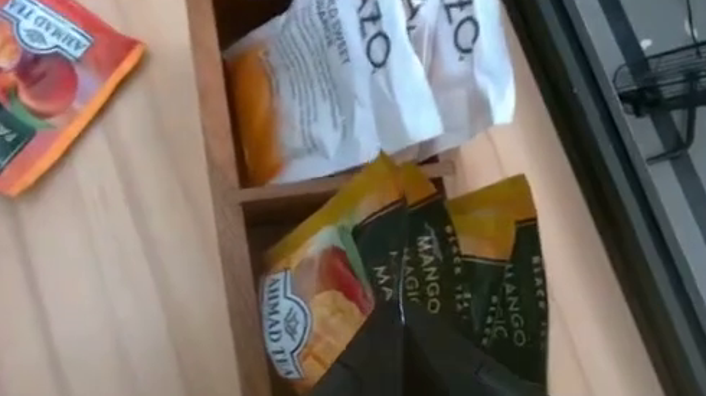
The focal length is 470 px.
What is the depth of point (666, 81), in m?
1.01
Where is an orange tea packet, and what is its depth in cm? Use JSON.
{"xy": [13, 62], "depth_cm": 17.1}
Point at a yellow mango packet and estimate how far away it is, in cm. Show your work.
Location: (333, 275)
Edges: (266, 344), (404, 224)
Size in pixels = √((404 - 266)² + (344 - 224)²) = 183 px
Real size ≈ 5.2 cm
Depth = focal length × real size / size in pixels = 470 × 5.2 / 183 = 13.4 cm
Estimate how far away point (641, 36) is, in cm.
130.7
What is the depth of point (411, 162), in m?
0.13
